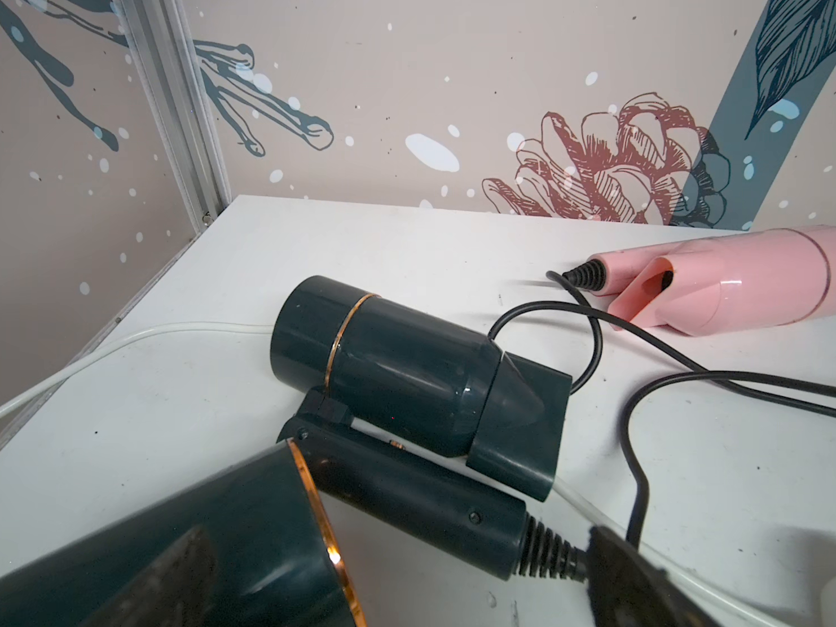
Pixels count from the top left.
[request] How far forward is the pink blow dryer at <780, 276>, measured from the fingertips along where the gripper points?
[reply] 18 centimetres
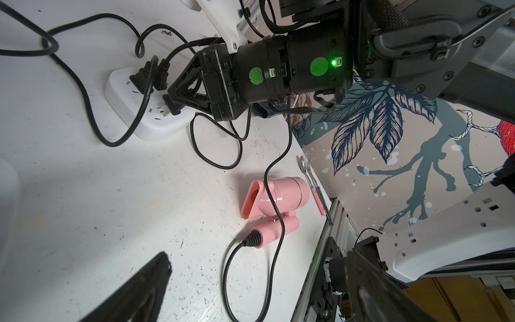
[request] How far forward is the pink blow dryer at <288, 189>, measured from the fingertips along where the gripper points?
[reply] 22 centimetres
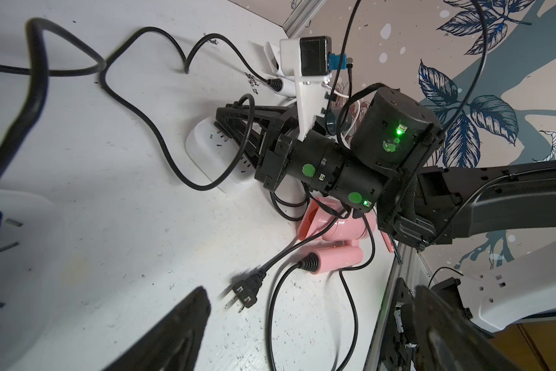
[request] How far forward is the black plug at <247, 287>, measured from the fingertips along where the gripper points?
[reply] 9 centimetres
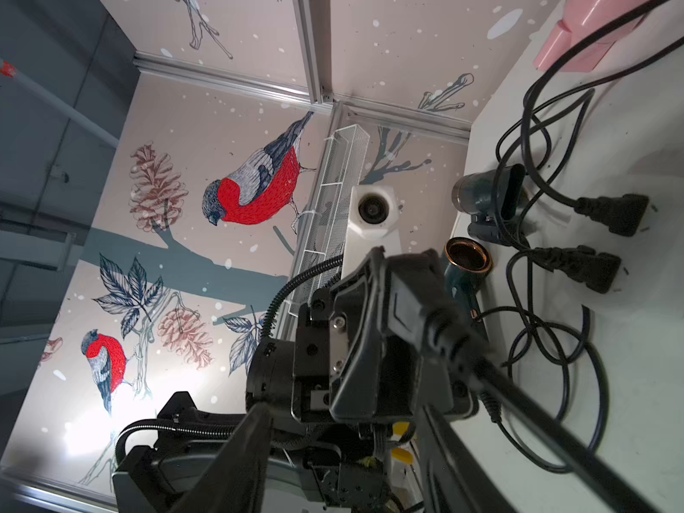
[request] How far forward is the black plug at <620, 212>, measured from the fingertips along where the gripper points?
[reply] 13 centimetres
